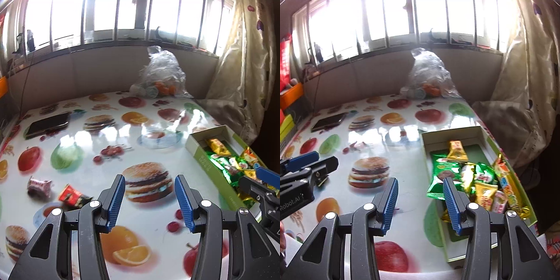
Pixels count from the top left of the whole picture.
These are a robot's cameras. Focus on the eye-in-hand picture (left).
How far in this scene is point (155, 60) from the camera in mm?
401

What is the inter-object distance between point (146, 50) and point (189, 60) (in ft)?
0.777

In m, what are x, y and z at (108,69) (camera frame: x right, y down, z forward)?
(-0.137, -0.296, 0.494)

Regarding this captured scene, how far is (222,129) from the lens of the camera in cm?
32.7

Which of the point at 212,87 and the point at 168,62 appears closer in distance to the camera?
the point at 168,62

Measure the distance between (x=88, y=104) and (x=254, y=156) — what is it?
1.753 feet

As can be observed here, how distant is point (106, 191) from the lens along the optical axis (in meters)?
0.090

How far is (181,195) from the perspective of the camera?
8.8cm

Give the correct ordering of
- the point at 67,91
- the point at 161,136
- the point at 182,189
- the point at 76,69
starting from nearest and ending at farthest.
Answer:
the point at 182,189 < the point at 161,136 < the point at 76,69 < the point at 67,91

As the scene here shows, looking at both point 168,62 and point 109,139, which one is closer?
point 109,139

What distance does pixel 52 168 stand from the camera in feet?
0.786

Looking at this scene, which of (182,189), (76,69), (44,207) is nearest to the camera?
(182,189)

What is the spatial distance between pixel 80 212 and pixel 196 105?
0.502m

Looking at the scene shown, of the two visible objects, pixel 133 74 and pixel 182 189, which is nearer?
pixel 182 189

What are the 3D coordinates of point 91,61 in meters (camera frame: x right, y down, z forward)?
(-0.205, -0.323, 0.450)

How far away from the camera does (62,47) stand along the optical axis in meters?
0.380

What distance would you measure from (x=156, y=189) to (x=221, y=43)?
84.2 centimetres

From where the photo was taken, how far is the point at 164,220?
0.179 meters

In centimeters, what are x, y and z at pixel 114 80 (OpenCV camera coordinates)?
(-11.1, -25.9, 52.9)

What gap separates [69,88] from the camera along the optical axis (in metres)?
0.483

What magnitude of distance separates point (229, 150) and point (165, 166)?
19.1 centimetres

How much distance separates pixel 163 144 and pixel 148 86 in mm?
272

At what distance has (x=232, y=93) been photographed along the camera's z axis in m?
0.586
